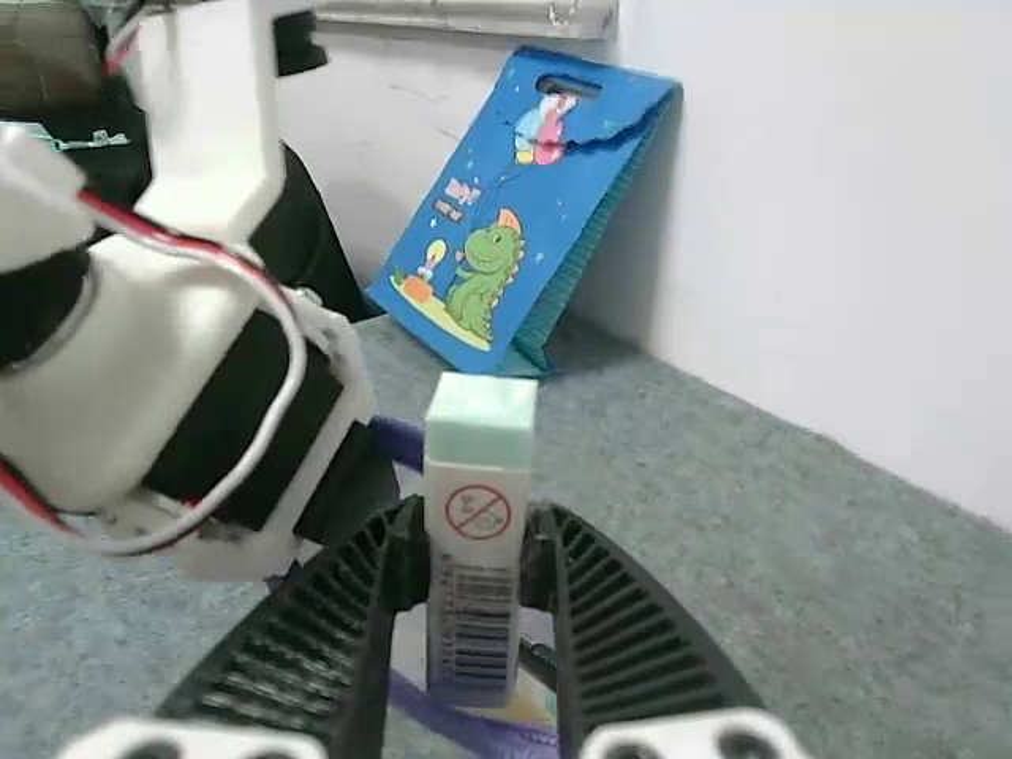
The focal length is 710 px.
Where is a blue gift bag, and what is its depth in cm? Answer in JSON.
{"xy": [479, 277], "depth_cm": 57.4}
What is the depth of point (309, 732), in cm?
7.5
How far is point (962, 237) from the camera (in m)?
0.41
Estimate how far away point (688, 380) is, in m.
0.54
